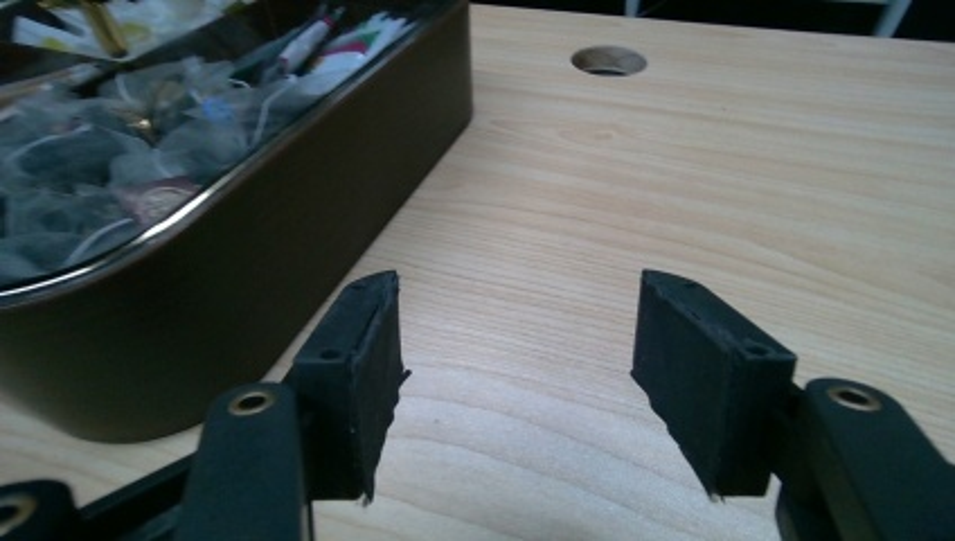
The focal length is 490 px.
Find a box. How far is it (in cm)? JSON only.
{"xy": [154, 327], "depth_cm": 12.3}
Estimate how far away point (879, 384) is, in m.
0.152
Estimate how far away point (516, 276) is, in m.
0.190
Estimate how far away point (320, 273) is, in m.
0.177
